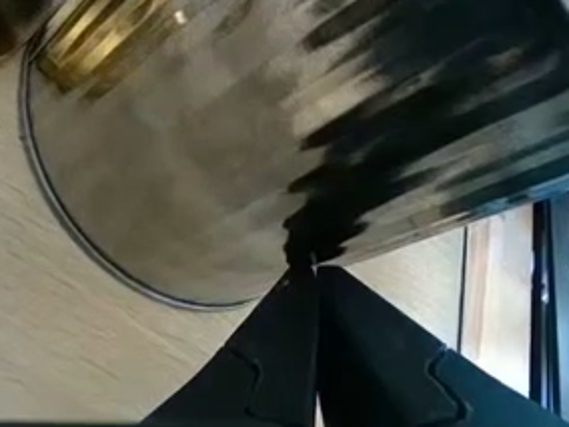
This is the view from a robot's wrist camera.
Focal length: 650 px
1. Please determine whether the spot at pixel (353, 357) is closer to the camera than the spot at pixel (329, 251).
Yes.
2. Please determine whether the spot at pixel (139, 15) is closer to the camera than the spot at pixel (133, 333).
Yes.
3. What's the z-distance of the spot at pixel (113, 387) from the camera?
11.3 centimeters.
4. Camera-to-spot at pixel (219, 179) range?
10.1 centimeters.
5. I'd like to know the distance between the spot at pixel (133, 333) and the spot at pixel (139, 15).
5.7 centimeters.
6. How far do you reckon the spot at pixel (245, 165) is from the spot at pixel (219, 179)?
0.6 centimeters.
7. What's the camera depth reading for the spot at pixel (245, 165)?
9.7 centimeters.
